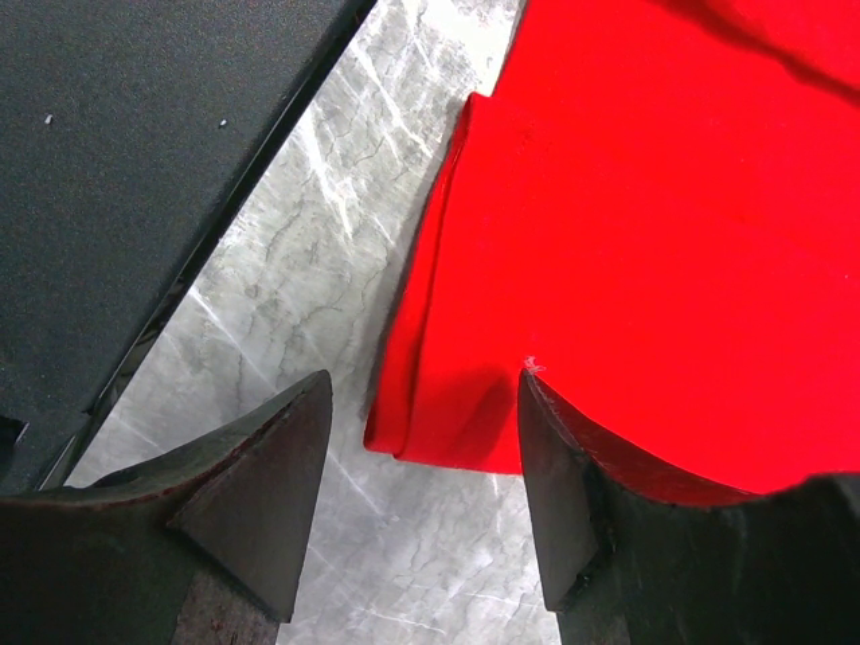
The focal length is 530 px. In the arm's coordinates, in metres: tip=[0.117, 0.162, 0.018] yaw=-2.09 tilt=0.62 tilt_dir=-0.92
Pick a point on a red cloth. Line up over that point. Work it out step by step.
Red cloth: at (640, 231)
Spot straight below the gripper: (417, 377)
Gap right in the image ~ 0.072 m
Gap up in the image ~ 0.039 m
Image right, in the arm's axes = (cos(yaw), sin(yaw)) = (cos(-2.09), sin(-2.09)) = (-0.496, -0.868)
Image up, in the arm's axes = (-sin(yaw), cos(yaw)) = (0.868, -0.496)
Move = gap right * image right + gap up * image up = 0.072 * (-0.496, -0.868) + 0.039 * (0.868, -0.496) = (-0.002, -0.082) m
Goal = tip + move = (0.117, 0.162) + (-0.002, -0.082) = (0.115, 0.080) m
Distance to move = sqrt((-0.002)**2 + (-0.082)**2) = 0.082 m
Lined up to begin with (within 0.02 m)? 0.082 >= 0.02, so no
